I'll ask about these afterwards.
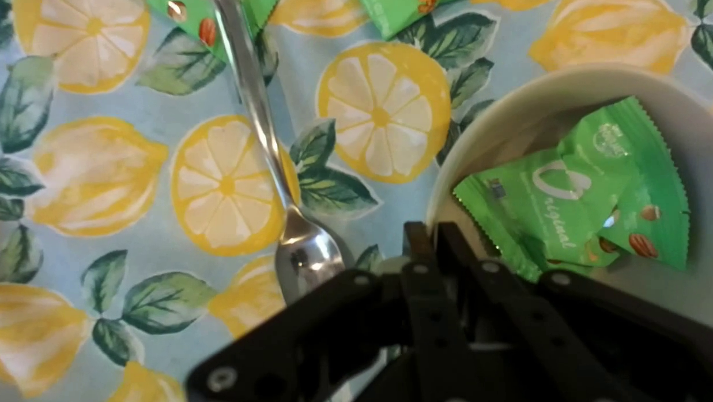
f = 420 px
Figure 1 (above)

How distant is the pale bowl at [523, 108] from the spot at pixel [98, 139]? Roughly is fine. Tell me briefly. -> About 23 cm.
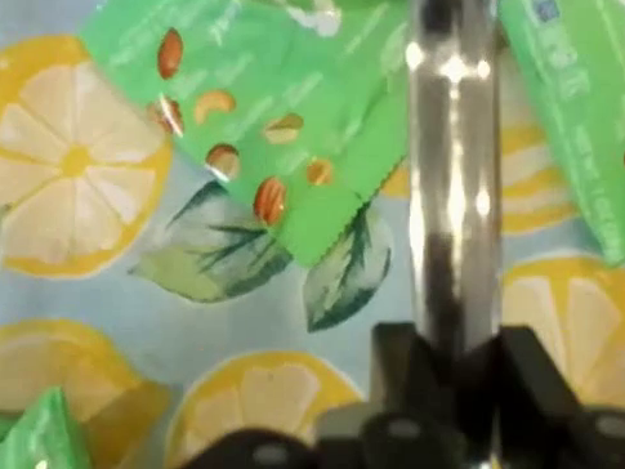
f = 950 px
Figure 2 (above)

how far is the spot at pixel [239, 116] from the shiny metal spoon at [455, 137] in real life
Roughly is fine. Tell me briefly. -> They're about 14 cm apart.
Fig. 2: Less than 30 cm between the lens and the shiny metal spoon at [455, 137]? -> Yes.
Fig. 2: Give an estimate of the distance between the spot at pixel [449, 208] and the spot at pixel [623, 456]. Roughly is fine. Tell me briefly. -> 5 cm or so.
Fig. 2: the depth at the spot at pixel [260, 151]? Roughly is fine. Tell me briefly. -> Around 29 cm.
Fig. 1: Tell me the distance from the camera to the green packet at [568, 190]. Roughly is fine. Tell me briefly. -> Approximately 20 cm.
